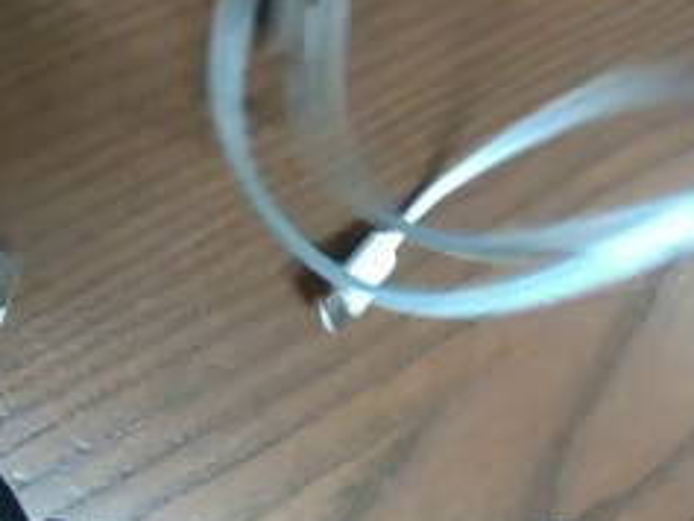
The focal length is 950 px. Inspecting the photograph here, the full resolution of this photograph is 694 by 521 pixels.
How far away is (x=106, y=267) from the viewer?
177 millimetres

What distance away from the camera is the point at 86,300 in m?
0.175

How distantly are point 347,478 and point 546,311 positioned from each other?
69mm

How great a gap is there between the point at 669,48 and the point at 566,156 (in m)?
0.052

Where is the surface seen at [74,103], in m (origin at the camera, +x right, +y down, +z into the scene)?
(-0.051, -0.029, 0.174)

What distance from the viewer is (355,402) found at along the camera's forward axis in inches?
8.26

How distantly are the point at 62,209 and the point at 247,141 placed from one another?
0.135ft

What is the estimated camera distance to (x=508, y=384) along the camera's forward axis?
0.770 feet

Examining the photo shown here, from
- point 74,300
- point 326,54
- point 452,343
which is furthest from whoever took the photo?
point 452,343

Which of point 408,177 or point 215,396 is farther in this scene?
point 408,177

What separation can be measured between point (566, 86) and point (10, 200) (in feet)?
0.472

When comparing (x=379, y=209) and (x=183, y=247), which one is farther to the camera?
(x=379, y=209)

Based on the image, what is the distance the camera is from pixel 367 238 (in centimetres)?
21.1

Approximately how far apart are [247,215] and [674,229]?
13.5 centimetres

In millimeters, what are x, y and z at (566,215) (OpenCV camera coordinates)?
(56, -12, 246)

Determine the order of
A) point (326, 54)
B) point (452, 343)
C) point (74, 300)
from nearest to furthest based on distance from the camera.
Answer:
1. point (74, 300)
2. point (326, 54)
3. point (452, 343)

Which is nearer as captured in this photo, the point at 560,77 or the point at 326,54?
the point at 326,54

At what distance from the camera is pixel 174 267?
0.608ft

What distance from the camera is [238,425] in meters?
0.194

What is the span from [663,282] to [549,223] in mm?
47

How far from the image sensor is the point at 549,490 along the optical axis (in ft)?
0.798

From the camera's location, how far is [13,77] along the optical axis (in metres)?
0.167

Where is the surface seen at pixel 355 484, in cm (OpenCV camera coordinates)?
(0.2, 4.9, 21.0)
